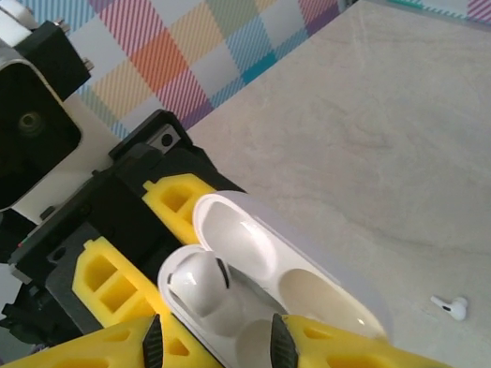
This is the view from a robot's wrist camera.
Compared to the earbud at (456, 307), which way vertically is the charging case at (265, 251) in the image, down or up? up
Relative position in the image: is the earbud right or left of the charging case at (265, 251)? right
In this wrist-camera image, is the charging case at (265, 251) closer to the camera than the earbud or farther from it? closer
